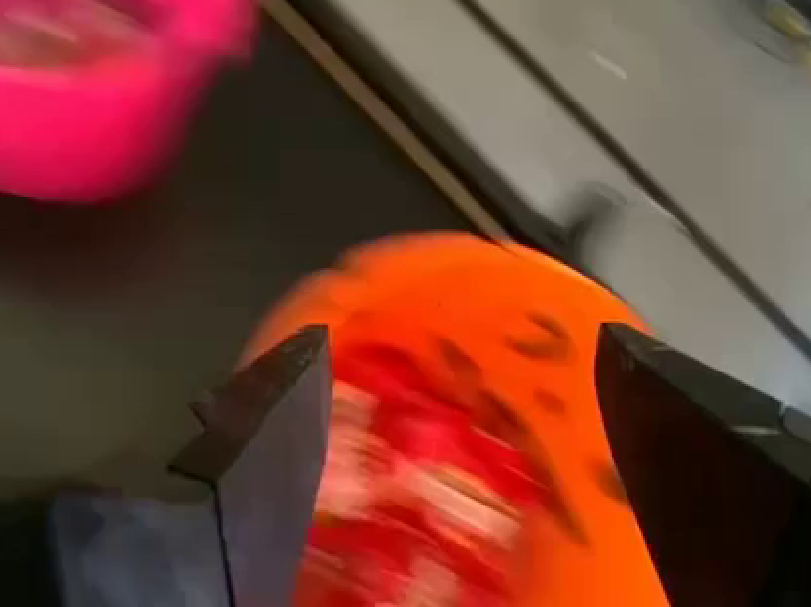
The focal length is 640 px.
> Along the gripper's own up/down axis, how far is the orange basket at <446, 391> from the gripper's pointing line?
Approximately 0.110 metres down.
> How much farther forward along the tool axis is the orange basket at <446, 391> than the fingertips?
Around 0.158 metres forward.
